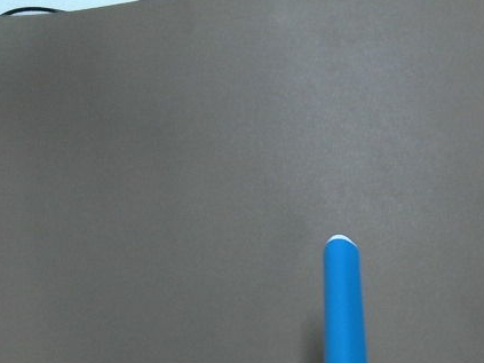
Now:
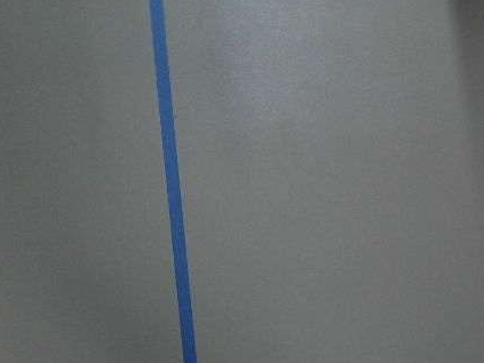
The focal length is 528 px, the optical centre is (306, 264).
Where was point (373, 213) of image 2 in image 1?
out of view
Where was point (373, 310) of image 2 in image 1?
out of view
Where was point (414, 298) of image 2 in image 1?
out of view
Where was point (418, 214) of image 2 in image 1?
out of view
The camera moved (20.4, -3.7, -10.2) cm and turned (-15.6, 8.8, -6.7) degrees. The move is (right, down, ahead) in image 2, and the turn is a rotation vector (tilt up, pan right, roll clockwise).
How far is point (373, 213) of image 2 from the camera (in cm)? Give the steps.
Match in image 1: out of view, so can't triangulate
Depth ~ 42.9 cm
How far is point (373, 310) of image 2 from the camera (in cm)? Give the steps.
Match in image 1: out of view, so can't triangulate
Depth ~ 43.1 cm
